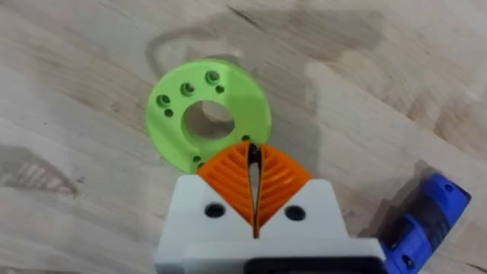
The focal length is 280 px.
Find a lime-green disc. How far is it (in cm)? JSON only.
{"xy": [208, 79], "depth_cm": 20.8}
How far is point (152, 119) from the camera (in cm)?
21.4
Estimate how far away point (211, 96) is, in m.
0.210
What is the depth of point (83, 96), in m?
0.255
